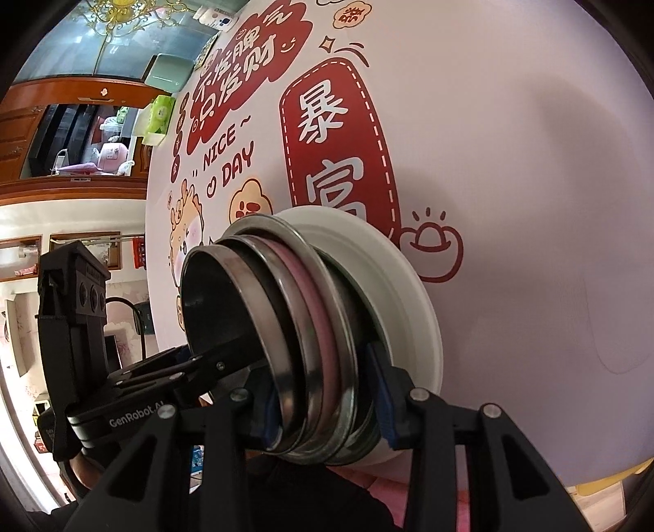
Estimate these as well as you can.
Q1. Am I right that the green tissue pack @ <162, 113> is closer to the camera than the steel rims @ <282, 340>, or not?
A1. No

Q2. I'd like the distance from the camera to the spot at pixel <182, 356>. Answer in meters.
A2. 0.174 meters

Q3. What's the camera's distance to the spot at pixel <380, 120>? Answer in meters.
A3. 0.153 meters

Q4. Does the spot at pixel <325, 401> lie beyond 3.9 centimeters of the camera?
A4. Yes

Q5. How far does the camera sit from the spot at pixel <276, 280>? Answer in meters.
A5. 0.090 meters

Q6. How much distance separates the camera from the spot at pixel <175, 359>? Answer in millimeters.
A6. 170 millimeters

